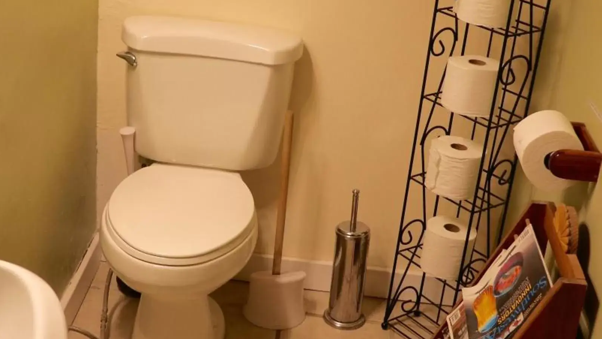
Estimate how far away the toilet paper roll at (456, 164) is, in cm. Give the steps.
Edge pixels: (460, 137), (448, 200)
Actual span: about 15.8 cm
Apparent span = sqrt((460 - 448)^2 + (200 - 137)^2) = 64 px
Focal length: about 910 px
Depth = focal length * actual span / apparent span = 910 * 15.8 / 64 = 224.7 cm
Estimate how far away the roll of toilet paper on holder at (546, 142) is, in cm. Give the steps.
Edge pixels: (551, 110), (552, 201)
Actual span: about 18.3 cm
Apparent span = sqrt((552 - 551)^2 + (201 - 110)^2) = 91 px
Depth = focal length * actual span / apparent span = 910 * 18.3 / 91 = 183.0 cm
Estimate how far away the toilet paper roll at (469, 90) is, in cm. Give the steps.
Edge pixels: (472, 55), (472, 118)
Actual span: about 15.0 cm
Apparent span = 118 - 55 = 63 px
Depth = focal length * actual span / apparent span = 910 * 15.0 / 63 = 216.7 cm
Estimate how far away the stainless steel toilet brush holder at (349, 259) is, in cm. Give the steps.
Edge pixels: (354, 189), (345, 329)
Actual span: about 39.0 cm
Apparent span = sqrt((354 - 345)^2 + (329 - 189)^2) = 140 px
Depth = focal length * actual span / apparent span = 910 * 39.0 / 140 = 253.5 cm
